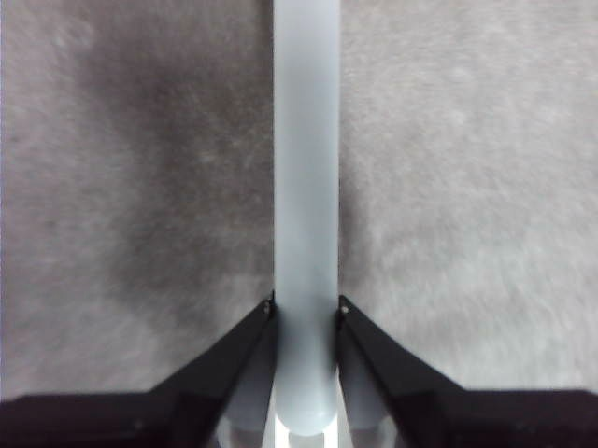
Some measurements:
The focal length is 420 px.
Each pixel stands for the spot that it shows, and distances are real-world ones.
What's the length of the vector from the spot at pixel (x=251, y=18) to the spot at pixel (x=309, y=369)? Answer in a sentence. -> A string stretched from the spot at pixel (x=251, y=18) to the spot at pixel (x=309, y=369) would measure 0.151 metres.
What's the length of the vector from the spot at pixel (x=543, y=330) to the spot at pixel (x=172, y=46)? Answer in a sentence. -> A string stretched from the spot at pixel (x=543, y=330) to the spot at pixel (x=172, y=46) would measure 0.206 metres.
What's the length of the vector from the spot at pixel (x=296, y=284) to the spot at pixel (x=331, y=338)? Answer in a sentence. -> A string stretched from the spot at pixel (x=296, y=284) to the spot at pixel (x=331, y=338) would measure 0.018 metres.
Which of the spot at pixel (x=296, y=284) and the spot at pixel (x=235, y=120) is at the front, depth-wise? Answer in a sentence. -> The nearer to the camera, of the spot at pixel (x=296, y=284) and the spot at pixel (x=235, y=120), is the spot at pixel (x=296, y=284).
